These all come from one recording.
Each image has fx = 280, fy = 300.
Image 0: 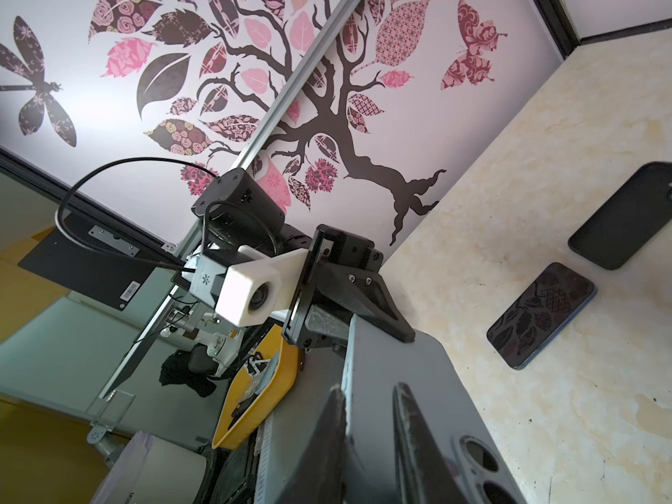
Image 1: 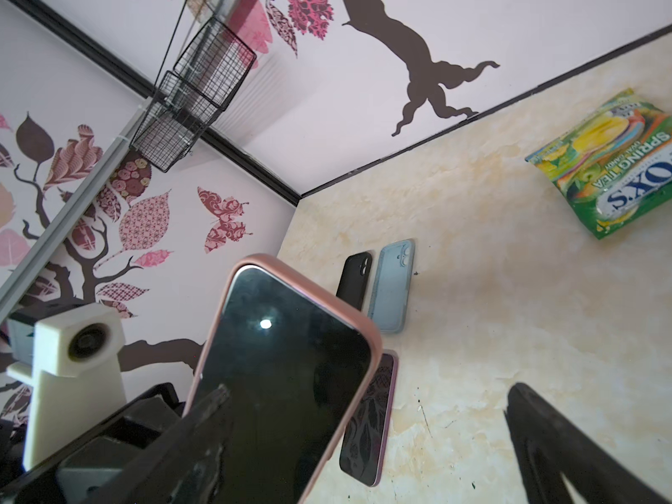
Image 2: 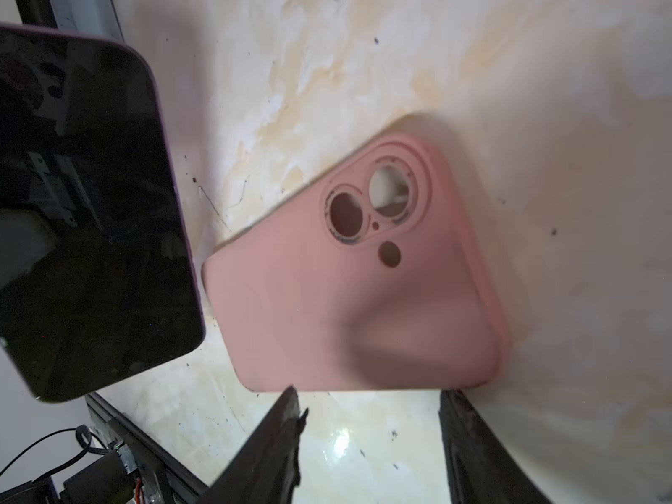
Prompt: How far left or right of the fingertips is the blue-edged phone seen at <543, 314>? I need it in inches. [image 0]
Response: Right by 9.5 in.

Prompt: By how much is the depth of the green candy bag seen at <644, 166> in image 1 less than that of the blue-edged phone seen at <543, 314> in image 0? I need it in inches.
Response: 3.9 in.

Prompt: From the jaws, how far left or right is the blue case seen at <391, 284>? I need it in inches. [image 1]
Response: Right by 1.7 in.

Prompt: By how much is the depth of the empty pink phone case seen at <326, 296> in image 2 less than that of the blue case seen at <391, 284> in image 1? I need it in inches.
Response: 14.8 in.

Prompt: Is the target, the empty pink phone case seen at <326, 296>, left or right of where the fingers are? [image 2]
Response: Left.

